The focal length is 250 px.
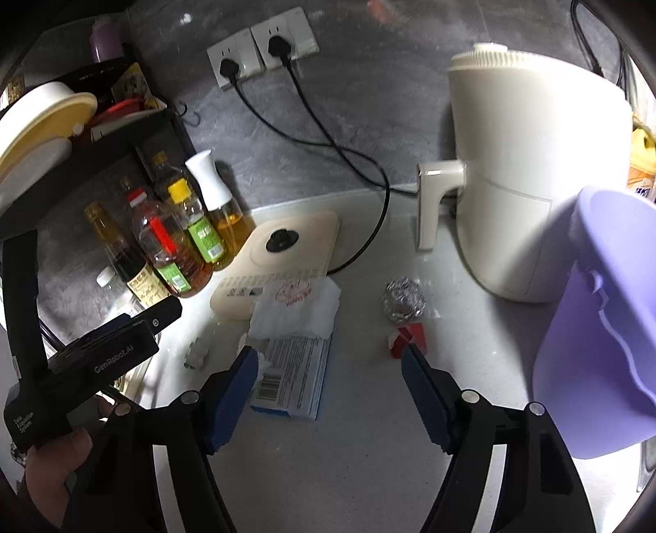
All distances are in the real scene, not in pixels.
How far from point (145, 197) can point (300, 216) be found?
0.285 metres

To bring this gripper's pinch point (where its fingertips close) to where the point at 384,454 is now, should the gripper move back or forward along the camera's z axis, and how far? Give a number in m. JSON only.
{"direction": "forward", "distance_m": 0.044}

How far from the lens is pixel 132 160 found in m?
0.387

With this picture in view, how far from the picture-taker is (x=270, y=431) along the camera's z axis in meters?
0.214

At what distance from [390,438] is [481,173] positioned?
0.254 meters

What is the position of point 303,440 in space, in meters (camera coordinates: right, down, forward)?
(-0.023, 0.148, 0.201)

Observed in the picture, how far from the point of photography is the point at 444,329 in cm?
24.6

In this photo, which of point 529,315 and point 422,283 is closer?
point 529,315

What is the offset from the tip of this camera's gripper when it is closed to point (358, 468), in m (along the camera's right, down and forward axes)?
(0.025, 0.122, 0.041)

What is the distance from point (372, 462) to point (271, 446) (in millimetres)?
98

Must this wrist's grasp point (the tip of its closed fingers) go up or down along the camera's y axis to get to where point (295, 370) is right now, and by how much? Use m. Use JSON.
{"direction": "down", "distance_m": 0.050}

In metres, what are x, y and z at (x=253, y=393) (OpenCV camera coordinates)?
(-0.075, 0.112, 0.227)

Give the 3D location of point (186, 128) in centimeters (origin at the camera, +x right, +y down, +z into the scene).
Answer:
(-27.5, -29.8, 36.7)

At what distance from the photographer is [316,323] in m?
0.253

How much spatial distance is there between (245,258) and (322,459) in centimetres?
32.3

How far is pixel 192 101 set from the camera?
0.324 m

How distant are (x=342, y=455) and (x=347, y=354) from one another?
108 mm

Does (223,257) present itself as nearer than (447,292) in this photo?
No

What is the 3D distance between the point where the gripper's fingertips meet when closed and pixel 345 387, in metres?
0.124

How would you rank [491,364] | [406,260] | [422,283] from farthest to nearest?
[406,260] → [422,283] → [491,364]

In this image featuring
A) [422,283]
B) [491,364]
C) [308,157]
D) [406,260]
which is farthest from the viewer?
[308,157]

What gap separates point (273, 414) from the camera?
0.220 m

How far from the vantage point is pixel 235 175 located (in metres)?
0.436

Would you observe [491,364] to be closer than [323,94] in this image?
Yes

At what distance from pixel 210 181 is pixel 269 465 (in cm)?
42.0

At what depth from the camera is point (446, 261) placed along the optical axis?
314mm

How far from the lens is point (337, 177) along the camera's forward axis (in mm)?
411
